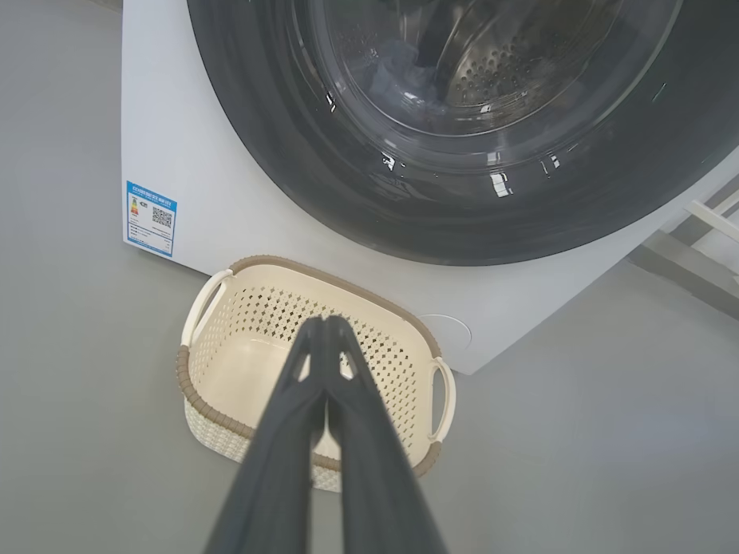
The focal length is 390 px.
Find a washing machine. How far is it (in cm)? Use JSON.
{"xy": [434, 136], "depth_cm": 39.2}
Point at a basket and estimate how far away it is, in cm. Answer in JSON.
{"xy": [260, 297], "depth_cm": 49.9}
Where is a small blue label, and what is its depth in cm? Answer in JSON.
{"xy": [150, 209], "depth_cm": 48.3}
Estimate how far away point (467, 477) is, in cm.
50.8
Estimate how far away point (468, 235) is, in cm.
38.7
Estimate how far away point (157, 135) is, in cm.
41.1
